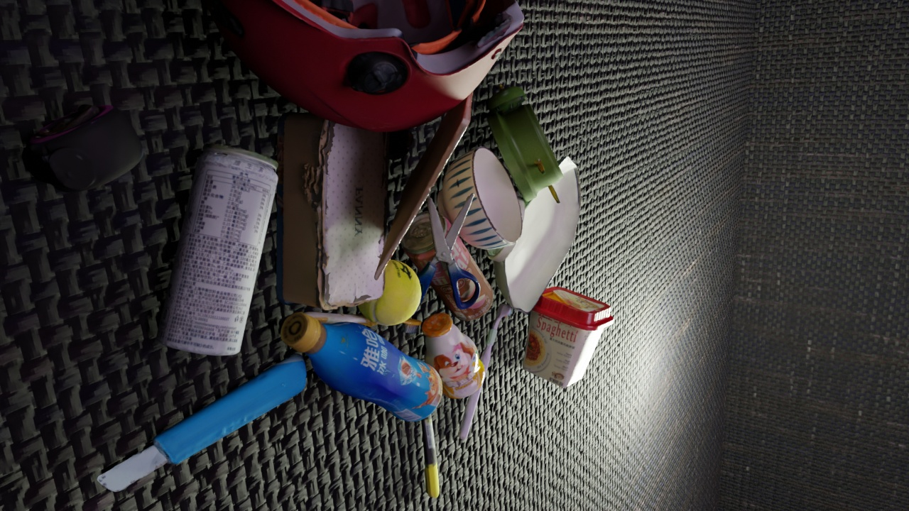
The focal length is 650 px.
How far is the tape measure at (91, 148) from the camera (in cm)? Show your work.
Endpoints: (28, 168), (130, 118)
Real size ≈ 6.7 cm
Size in the image = √((130 − 28)² + (168 − 118)²) = 114 px
Depth = focal length × real size / size in the image = 650 × 6.7 / 114 = 38.2 cm
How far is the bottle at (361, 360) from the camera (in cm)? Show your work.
Endpoints: (282, 322), (440, 402)
Real size ≈ 16.9 cm
Size in the image = √((440 − 282)² + (402 − 322)²) = 177 px
Depth = focal length × real size / size in the image = 650 × 16.9 / 177 = 62.1 cm
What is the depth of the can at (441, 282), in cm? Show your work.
Endpoints: (412, 222), (487, 312)
Real size ≈ 13.2 cm
Size in the image = √((487 − 412)² + (312 − 222)²) = 117 px
Depth = focal length × real size / size in the image = 650 × 13.2 / 117 = 73.3 cm
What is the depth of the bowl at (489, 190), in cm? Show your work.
Endpoints: (454, 160), (511, 245)
Real size ≈ 11.6 cm
Size in the image = √((511 − 454)² + (245 − 160)²) = 102 px
Depth = focal length × real size / size in the image = 650 × 11.6 / 102 = 73.9 cm
